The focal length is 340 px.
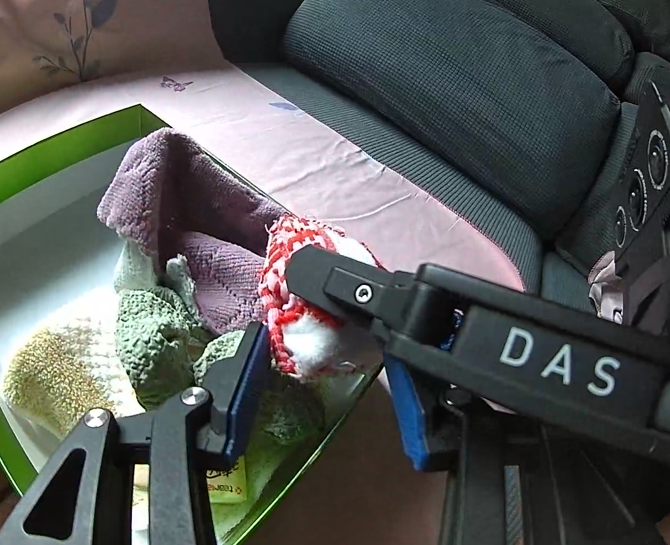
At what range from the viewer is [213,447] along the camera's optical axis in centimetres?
6.6

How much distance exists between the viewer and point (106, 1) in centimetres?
29.4

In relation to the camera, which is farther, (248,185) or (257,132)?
(257,132)

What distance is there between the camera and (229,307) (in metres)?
0.15

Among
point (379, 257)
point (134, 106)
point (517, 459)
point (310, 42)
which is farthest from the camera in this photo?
point (310, 42)

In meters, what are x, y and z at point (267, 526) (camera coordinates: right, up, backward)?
(-0.036, -0.139, -0.144)

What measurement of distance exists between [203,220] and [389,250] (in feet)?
0.64

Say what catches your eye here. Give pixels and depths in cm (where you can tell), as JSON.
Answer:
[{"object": "small yellow packet", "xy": [225, 487], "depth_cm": 11.2}, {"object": "purple towel", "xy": [198, 209], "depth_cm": 18.4}, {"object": "green cloth", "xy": [154, 344], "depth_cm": 10.5}, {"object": "yellow cloth", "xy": [47, 371]}, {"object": "dark sofa", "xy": [453, 66], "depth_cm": 47.8}]

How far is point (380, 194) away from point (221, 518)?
358mm

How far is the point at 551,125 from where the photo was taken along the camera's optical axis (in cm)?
44.4

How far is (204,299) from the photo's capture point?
0.15 metres

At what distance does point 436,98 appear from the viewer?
19.32 inches

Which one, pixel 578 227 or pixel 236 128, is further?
pixel 578 227

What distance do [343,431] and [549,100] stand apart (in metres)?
0.58

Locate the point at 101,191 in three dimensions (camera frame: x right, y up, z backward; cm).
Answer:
(-20.4, 6.7, -23.9)

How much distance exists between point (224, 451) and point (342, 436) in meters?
0.14

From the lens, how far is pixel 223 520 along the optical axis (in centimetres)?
11.7

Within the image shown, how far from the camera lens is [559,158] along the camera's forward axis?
456mm
